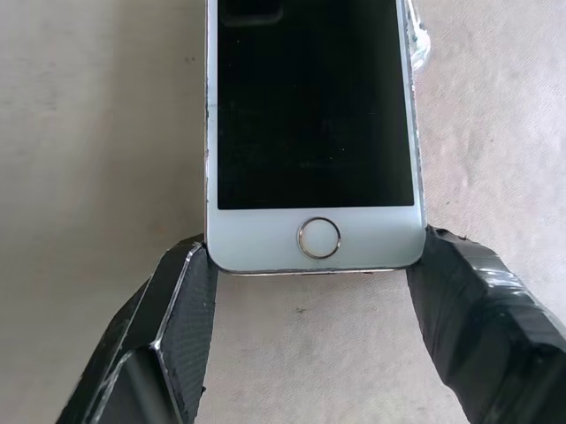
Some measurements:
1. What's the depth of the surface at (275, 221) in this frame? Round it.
Around 9 centimetres
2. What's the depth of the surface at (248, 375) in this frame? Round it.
Around 10 centimetres
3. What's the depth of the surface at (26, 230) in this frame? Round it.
Around 10 centimetres
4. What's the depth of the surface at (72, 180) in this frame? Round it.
Around 10 centimetres
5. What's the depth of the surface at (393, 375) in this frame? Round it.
Around 10 centimetres
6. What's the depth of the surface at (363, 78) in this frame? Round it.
Around 9 centimetres
